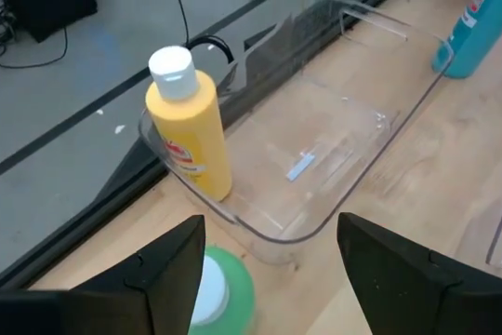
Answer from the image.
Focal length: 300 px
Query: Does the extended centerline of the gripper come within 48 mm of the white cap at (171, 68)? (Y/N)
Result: N
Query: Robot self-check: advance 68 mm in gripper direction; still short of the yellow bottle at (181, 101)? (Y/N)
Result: Y
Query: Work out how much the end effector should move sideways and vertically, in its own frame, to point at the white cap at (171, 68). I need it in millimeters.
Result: left by 54 / up by 51
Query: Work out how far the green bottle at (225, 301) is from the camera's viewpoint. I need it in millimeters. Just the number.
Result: 125
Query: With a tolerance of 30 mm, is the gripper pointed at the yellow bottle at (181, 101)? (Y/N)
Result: N
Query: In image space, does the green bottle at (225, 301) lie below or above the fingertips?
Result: below
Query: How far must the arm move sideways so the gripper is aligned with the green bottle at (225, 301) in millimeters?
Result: left by 17
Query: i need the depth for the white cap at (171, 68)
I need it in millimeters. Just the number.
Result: 188
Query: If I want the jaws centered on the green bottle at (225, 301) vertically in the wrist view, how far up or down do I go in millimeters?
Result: down by 39
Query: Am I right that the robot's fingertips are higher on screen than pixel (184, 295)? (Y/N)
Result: Y
